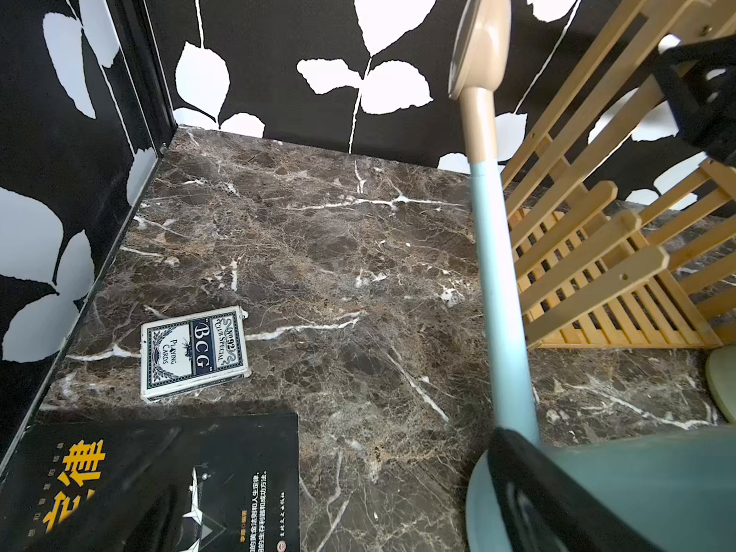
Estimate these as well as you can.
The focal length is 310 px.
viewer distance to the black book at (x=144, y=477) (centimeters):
6.9
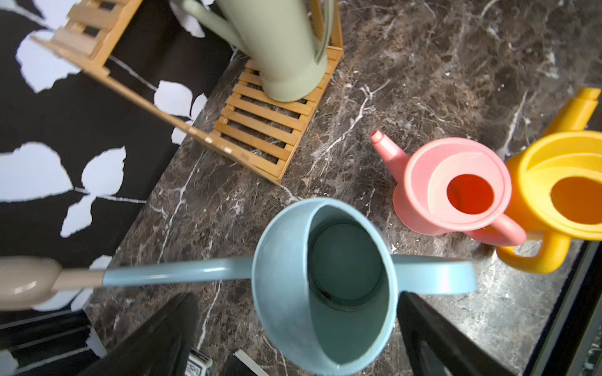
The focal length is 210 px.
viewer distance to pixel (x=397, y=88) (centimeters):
38.9
